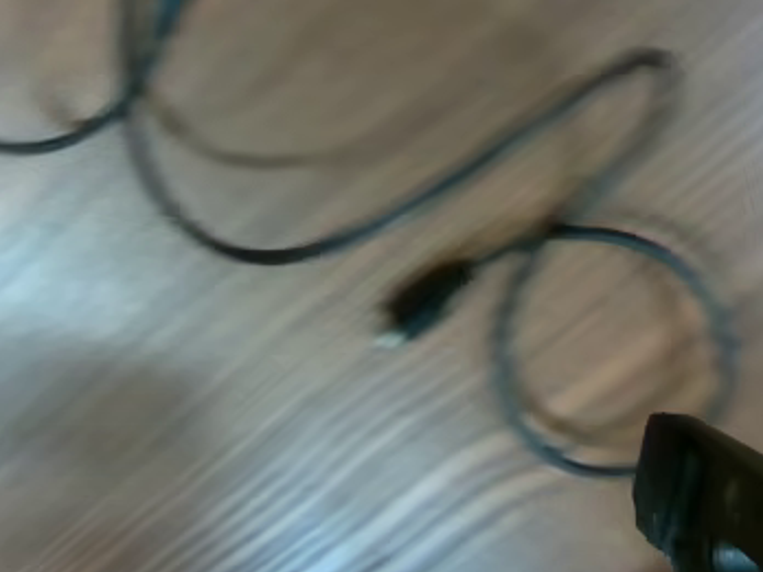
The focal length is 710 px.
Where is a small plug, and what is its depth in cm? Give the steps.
Location: (419, 301)
Edges: (382, 333), (472, 266)
Span in pixels = √((472 - 382)² + (333 - 266)²) = 112 px
Physical span ≈ 5.0 cm
Depth = focal length · physical span / span in pixels = 710 · 5.0 / 112 = 31.7 cm
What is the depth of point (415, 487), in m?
0.337
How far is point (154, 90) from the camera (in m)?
0.305
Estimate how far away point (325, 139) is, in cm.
30.1
